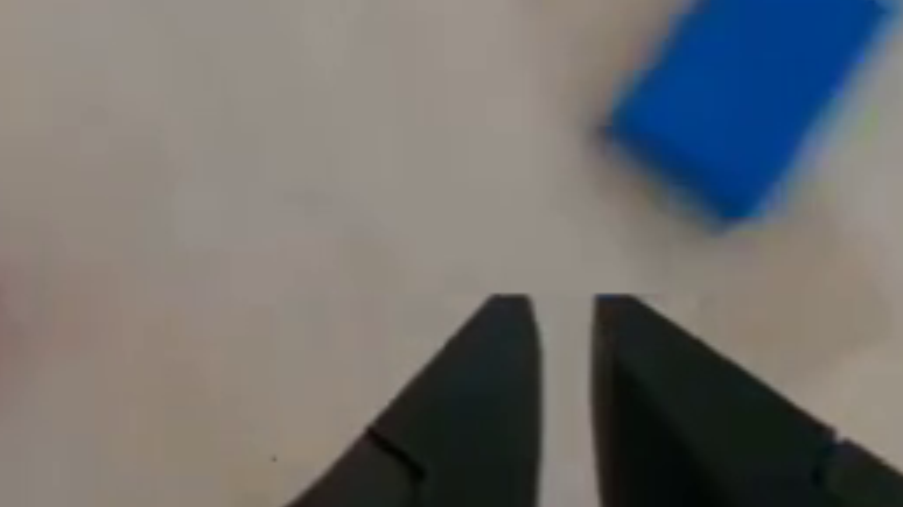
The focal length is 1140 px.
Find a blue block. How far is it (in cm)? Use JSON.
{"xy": [757, 64], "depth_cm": 22.8}
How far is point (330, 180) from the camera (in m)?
0.224
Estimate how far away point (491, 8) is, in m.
0.239
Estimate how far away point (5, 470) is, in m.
0.201
